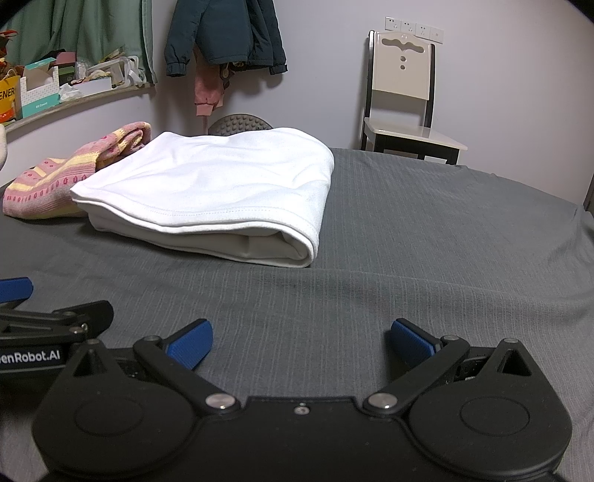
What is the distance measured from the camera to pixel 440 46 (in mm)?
1201

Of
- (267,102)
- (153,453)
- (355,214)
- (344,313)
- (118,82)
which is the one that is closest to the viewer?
(153,453)

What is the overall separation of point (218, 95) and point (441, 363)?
1.36 metres

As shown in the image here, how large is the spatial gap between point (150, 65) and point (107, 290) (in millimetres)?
1252

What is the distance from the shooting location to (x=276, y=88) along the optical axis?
1.33 meters

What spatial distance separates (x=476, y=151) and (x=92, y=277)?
6.829ft

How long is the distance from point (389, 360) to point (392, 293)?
54 mm

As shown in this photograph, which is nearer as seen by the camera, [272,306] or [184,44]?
[272,306]

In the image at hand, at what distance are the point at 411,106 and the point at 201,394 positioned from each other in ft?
5.91

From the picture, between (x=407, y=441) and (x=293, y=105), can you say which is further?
(x=293, y=105)

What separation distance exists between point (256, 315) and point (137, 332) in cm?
6.7

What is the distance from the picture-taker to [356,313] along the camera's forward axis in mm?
157

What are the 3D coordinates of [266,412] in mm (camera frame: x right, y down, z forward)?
(-9, 34, 56)

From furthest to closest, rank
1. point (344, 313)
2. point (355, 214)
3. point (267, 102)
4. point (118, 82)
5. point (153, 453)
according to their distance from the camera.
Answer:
point (267, 102), point (118, 82), point (355, 214), point (344, 313), point (153, 453)

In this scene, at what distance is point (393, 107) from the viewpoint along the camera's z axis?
56.08 inches

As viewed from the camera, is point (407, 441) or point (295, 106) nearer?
point (407, 441)

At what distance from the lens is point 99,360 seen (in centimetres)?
6.8

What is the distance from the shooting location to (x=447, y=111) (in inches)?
56.29

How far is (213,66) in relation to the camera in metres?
0.98

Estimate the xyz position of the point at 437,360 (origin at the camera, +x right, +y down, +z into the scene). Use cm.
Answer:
(4.1, 3.1, 7.6)

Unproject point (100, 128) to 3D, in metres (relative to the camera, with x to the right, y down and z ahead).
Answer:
(-0.794, -0.519, 0.771)

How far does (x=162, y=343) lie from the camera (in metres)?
0.09

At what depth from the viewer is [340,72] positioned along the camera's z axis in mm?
1310
